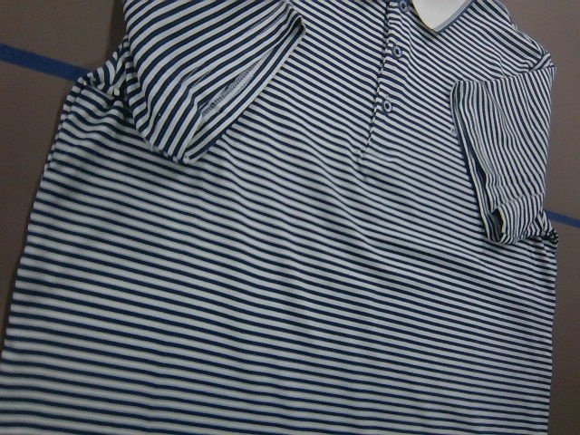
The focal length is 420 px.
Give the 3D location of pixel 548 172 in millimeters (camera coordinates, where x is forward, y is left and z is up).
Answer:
(459, -282, 52)

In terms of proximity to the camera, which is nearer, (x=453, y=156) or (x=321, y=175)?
(x=321, y=175)

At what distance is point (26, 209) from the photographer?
0.753ft

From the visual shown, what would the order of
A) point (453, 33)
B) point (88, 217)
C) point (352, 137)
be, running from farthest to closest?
point (453, 33) > point (352, 137) > point (88, 217)

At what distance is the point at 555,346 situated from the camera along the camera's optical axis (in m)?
0.431

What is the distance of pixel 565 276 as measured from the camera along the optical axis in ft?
1.482

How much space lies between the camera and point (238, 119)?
0.960 feet

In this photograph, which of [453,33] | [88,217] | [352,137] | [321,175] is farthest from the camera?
[453,33]

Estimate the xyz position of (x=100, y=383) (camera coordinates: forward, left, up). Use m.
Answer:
(0.235, 0.106, -0.092)

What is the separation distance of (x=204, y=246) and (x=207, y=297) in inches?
1.27

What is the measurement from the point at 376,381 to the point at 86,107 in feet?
0.901

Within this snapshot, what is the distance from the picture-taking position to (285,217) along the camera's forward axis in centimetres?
30.0

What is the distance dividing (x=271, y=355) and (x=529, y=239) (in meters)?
0.304

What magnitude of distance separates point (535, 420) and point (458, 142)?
276mm

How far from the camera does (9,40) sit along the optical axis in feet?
0.768

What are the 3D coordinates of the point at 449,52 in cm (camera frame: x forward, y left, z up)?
(40.2, -15.2, 16.1)

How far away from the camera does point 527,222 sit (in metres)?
0.410

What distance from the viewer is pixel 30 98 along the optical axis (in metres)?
0.236

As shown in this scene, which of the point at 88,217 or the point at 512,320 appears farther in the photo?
the point at 512,320

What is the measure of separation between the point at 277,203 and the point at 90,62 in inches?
5.74

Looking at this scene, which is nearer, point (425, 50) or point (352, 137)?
point (352, 137)

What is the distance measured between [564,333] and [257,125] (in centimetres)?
38.8

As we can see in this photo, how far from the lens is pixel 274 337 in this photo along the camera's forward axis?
0.938 ft
